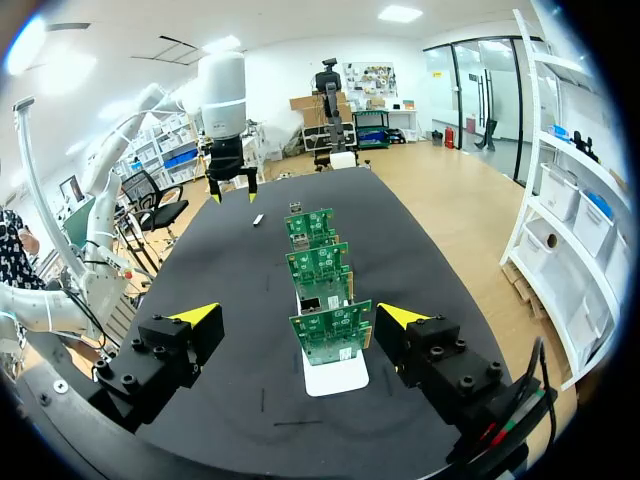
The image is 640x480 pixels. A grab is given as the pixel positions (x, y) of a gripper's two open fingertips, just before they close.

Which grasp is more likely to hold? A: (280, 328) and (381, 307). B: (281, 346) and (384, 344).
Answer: A

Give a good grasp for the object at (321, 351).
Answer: [[280, 331], [382, 313]]

